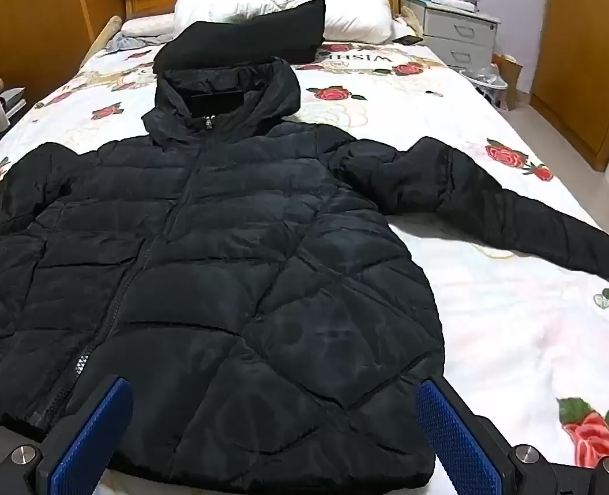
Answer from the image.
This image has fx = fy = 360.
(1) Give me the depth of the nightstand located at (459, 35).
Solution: It's 1322 millimetres away.
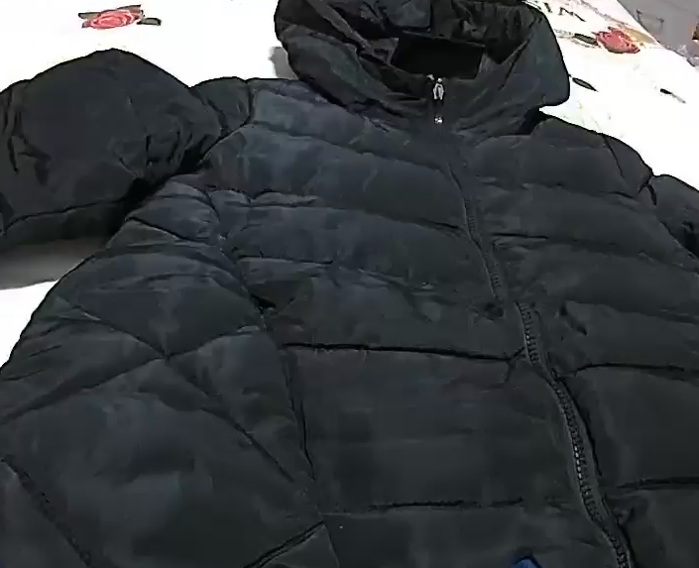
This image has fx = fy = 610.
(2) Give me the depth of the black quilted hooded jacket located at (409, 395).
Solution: It's 243 millimetres away.
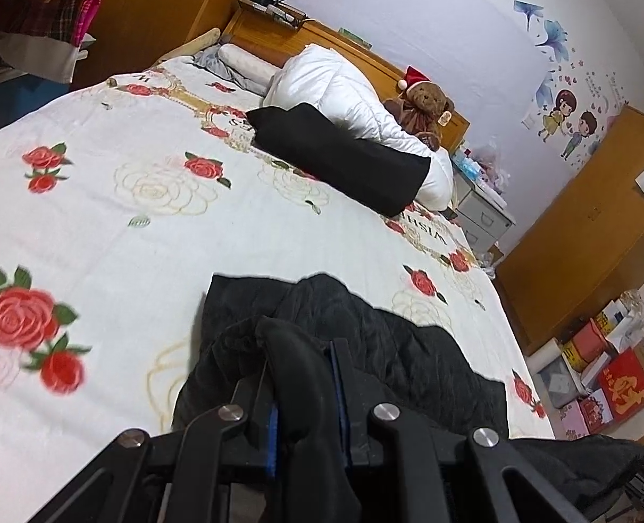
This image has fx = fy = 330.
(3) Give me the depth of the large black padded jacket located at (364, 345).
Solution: It's 372 millimetres away.
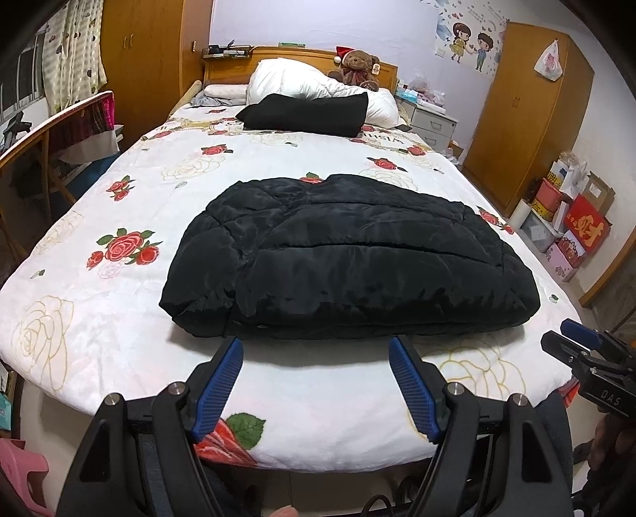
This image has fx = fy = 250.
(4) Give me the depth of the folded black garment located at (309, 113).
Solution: It's 868 millimetres away.
